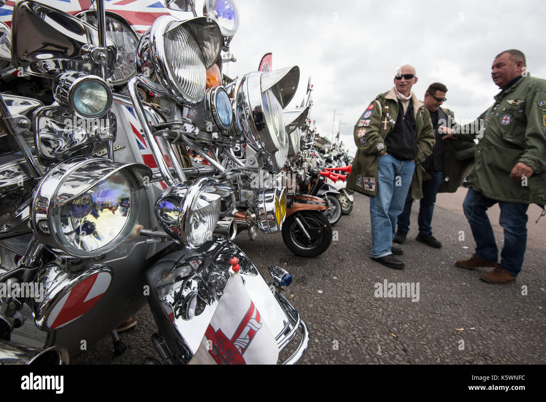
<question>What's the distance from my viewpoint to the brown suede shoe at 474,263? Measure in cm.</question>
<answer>177.6 cm</answer>
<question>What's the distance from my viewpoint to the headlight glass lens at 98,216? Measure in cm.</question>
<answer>50.9 cm</answer>
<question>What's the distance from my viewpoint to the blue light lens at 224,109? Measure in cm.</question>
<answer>69.8 cm</answer>
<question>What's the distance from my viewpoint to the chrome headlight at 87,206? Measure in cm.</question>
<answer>49.5 cm</answer>
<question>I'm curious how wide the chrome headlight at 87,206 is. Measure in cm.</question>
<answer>15.8 cm</answer>
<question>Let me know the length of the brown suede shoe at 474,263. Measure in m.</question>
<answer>0.236 m</answer>
